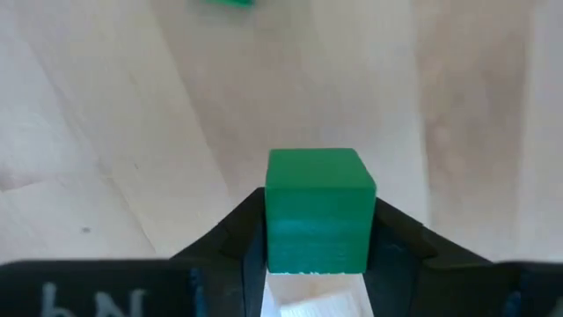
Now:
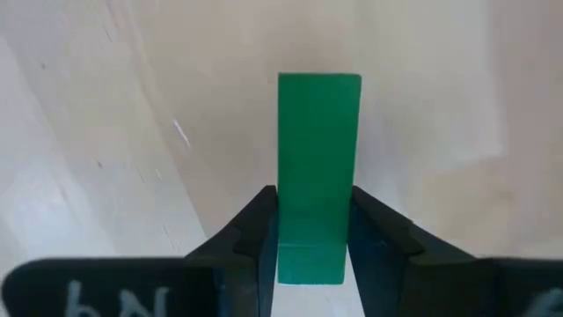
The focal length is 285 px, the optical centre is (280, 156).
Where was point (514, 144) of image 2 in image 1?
out of view
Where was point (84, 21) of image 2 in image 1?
out of view
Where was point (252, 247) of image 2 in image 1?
on the gripper
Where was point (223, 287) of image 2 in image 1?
on the gripper
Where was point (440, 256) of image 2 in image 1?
on the gripper
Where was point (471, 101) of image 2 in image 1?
out of view
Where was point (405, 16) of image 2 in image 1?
out of view
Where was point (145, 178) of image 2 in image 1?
out of view
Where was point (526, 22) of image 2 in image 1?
out of view
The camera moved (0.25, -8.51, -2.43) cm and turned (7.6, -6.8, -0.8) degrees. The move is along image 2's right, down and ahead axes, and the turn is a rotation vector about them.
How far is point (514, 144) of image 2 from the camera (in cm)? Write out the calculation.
In image 1: out of view, so can't triangulate
Estimated depth: about 12.2 cm
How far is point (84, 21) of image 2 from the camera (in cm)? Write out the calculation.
In image 1: out of view, so can't triangulate
Estimated depth: about 11.6 cm
